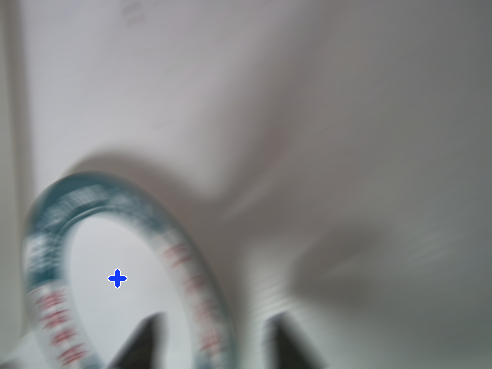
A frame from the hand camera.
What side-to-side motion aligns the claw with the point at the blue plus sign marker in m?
Left: 0.065 m.
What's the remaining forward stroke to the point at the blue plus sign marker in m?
0.053 m.
